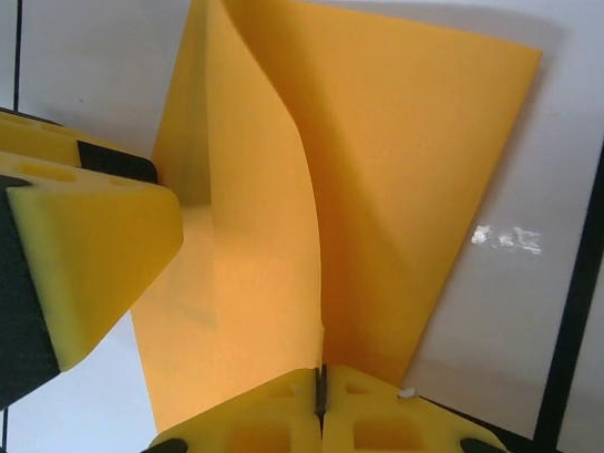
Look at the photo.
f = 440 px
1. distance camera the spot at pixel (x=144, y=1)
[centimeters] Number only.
13.2
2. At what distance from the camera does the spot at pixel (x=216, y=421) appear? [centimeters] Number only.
6.9
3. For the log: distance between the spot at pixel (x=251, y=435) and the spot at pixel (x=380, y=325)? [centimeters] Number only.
3.7
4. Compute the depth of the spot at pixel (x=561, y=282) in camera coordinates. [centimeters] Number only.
7.7
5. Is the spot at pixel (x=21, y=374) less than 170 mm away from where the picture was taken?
Yes
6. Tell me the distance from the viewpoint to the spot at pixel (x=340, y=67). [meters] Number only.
0.095
